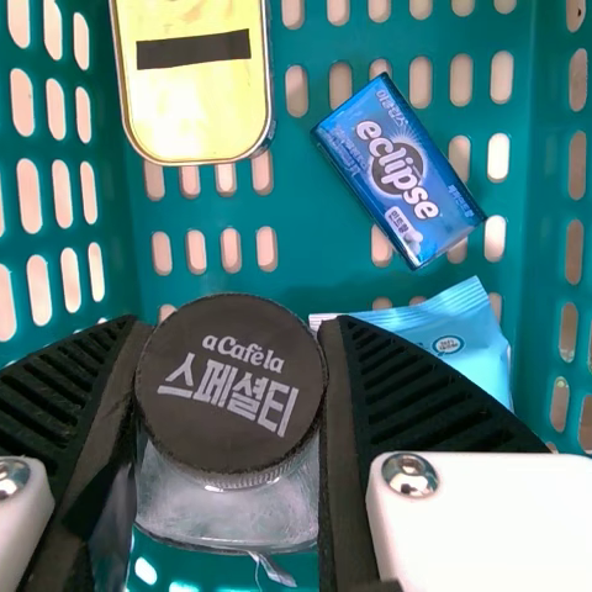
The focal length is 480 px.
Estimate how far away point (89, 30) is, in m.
0.199
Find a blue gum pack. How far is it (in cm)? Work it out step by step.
Position in the image: (401, 169)
Endpoints: (346, 101), (450, 248)
Size in the image = sqrt((450 - 346)^2 + (248 - 101)^2) = 180 px
Physical size: about 7.6 cm
Depth = focal length * physical size / size in the image = 480 * 7.6 / 180 = 20.3 cm
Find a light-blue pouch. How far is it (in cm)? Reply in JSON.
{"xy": [445, 331], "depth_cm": 21.2}
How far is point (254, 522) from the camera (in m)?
0.102
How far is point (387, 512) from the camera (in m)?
0.061
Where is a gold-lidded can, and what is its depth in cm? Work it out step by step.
Position in the image: (193, 80)
Endpoints: (119, 84), (270, 76)
Size in the image = sqrt((270 - 119)^2 + (84 - 76)^2) = 151 px
Physical size: about 5.6 cm
Depth = focal length * physical size / size in the image = 480 * 5.6 / 151 = 17.8 cm
